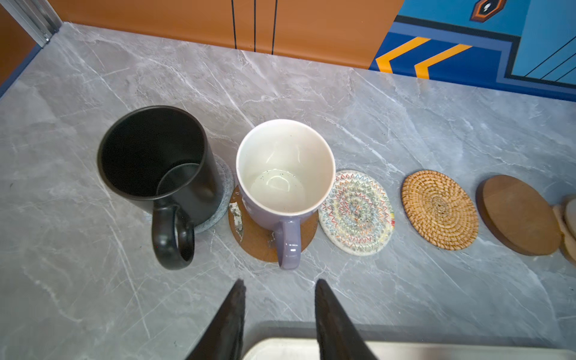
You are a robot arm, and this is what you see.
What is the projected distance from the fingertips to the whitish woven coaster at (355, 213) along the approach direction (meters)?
0.151
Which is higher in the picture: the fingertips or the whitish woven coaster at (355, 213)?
the whitish woven coaster at (355, 213)
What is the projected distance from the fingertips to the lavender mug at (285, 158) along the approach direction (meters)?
0.156
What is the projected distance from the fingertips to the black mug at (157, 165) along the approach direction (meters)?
0.146
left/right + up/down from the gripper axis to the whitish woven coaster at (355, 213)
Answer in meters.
right by 0.098, then down by 0.069
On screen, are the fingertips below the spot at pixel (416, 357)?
no
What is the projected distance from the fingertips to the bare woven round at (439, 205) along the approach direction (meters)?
0.170
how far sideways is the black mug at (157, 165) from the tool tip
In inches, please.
left by 5.3
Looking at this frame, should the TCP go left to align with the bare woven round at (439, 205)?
no
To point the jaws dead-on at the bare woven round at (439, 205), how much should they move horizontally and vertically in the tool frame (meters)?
right by 0.224, then down by 0.073
